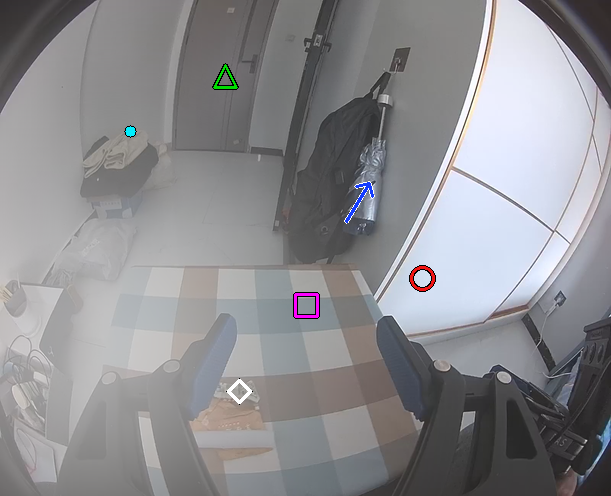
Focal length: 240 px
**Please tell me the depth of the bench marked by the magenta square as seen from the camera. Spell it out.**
Thirty-seven centimetres.

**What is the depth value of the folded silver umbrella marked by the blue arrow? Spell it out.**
Forty-six centimetres.

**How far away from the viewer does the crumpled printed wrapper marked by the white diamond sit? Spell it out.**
Twenty-four centimetres.

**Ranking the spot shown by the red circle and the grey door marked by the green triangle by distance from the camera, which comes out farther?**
The grey door marked by the green triangle.

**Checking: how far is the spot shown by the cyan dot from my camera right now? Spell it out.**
Ninety-seven centimetres.

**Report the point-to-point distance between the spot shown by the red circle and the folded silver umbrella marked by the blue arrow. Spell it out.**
Twenty-six centimetres.

